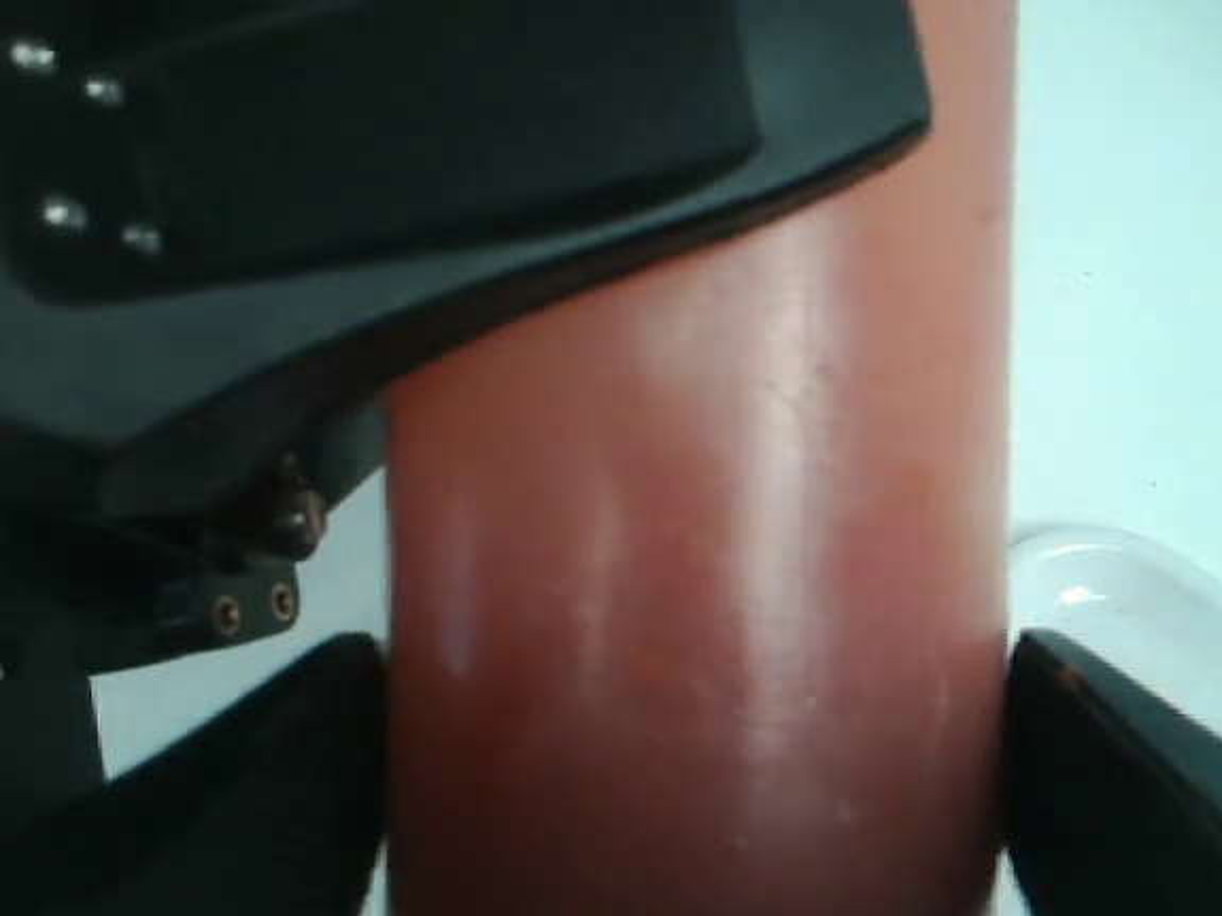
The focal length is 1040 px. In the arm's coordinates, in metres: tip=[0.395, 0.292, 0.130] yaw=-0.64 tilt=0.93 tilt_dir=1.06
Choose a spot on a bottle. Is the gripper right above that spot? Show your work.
Bottle: pixel (702, 636)
Where the gripper would land: (692, 760)
Offset right in the picture: about 0.007 m
Offset up in the picture: about -0.004 m
Picture right, in the arm's axes = (cos(yaw), sin(yaw)) = (cos(-0.64), sin(-0.64)) = (0.802, -0.597)
Picture up, in the arm's axes = (-sin(yaw), cos(yaw)) = (0.597, 0.802)
Move = offset right * picture right + offset up * picture up = 0.007 * (0.802, -0.597) + (-0.004) * (0.597, 0.802) = (0.003, -0.007) m
Target = tip + move = (0.395, 0.292) + (0.003, -0.007) = (0.398, 0.285) m
Distance to move = sqrt(0.003^2 + (-0.007)^2) = 0.008 m
Lined up (within 0.02 m)? 0.008 < 0.02, so yes
